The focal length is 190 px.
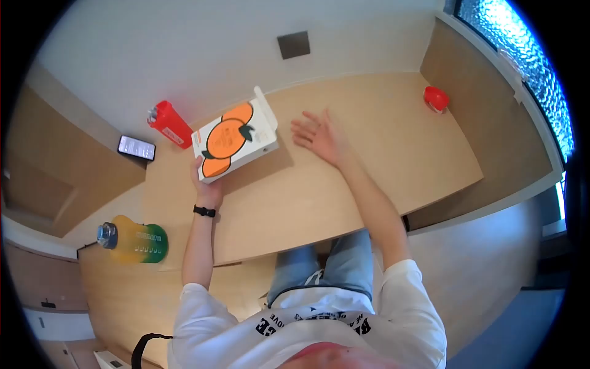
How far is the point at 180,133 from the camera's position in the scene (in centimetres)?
50.6

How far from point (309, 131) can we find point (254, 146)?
16.8 centimetres

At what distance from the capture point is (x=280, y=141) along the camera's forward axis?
0.512 meters

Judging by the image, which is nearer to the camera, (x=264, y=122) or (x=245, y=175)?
(x=264, y=122)

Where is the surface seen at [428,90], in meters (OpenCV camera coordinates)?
(0.486, -0.368, 0.447)

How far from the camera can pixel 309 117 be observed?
0.472 meters

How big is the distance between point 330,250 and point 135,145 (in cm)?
85.0

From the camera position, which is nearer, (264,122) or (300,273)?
(264,122)

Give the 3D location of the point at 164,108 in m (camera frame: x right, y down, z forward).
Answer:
(-0.354, -0.249, 0.408)

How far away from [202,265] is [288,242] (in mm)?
225

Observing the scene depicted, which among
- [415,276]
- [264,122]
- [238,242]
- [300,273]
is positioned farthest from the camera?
[300,273]

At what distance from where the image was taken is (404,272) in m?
0.269

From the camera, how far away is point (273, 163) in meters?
0.497

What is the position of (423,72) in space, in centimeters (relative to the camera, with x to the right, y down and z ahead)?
(54.7, -50.7, 50.2)

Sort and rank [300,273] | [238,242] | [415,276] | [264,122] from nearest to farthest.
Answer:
[415,276], [264,122], [238,242], [300,273]

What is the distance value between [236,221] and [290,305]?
30.4 centimetres

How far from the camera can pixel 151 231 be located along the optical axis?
431 millimetres

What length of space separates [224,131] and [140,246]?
1.208 ft

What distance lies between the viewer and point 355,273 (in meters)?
0.534

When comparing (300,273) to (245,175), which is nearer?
(245,175)

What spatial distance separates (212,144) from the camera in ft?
1.341

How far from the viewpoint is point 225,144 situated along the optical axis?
40.4 centimetres

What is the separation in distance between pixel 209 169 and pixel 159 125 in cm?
23.8
